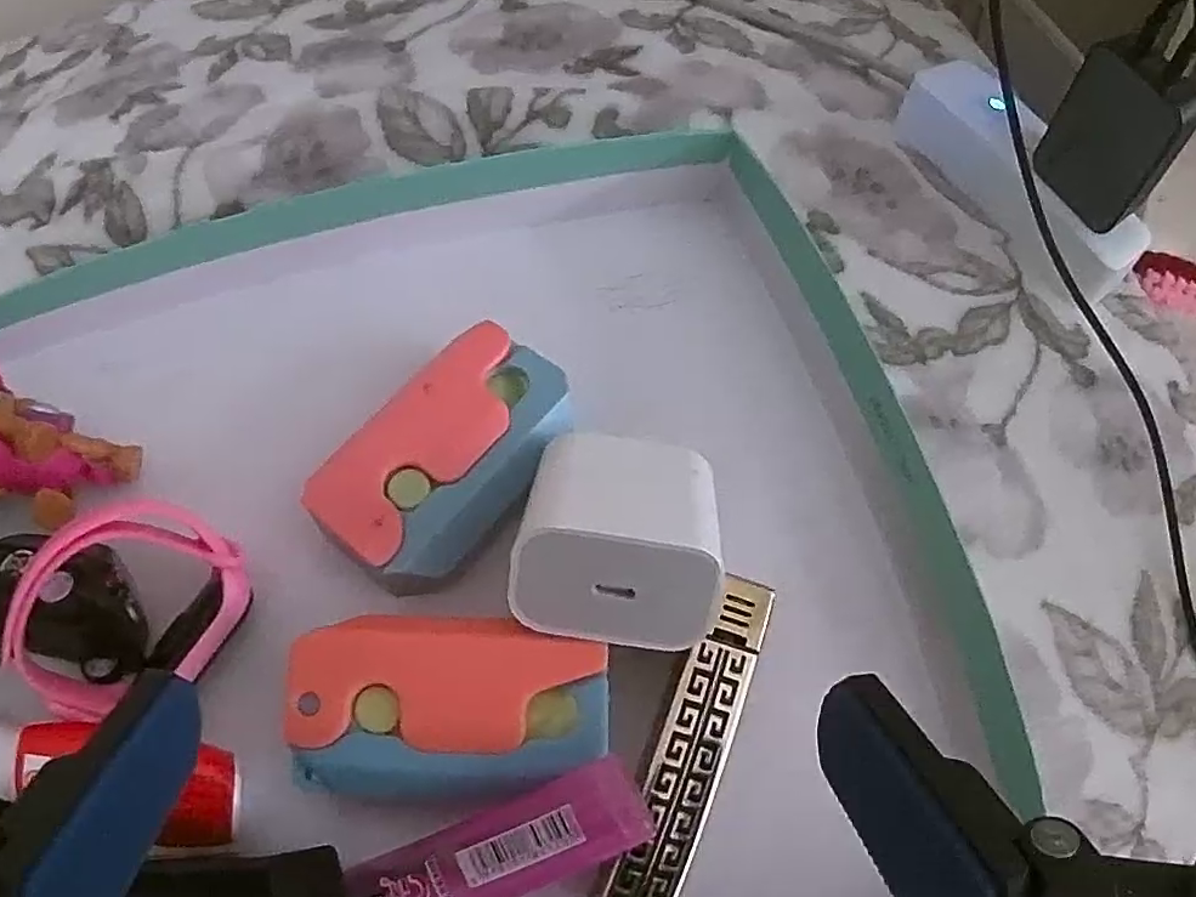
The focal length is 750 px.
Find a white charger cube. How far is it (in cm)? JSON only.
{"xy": [618, 540], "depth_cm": 14.0}
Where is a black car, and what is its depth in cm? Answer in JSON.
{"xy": [38, 592], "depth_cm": 14.9}
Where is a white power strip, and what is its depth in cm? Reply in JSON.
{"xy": [965, 125], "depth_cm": 22.8}
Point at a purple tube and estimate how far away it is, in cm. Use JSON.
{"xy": [499, 846], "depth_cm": 13.3}
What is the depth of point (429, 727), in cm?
14.7
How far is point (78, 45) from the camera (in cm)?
33.6
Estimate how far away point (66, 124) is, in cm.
29.6
